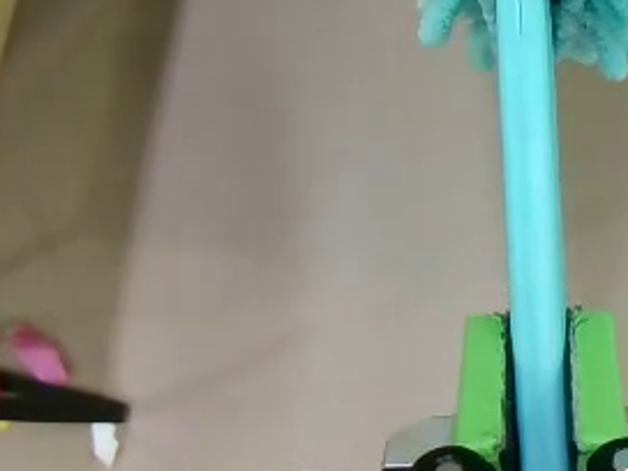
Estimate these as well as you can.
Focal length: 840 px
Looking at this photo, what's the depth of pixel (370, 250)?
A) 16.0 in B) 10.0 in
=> A
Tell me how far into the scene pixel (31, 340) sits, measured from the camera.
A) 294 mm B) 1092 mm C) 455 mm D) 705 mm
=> C
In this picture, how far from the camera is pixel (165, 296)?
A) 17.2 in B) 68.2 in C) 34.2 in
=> A
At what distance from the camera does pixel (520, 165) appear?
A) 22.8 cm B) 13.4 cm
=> B
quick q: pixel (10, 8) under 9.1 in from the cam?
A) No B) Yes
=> A
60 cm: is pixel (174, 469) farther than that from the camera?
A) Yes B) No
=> B
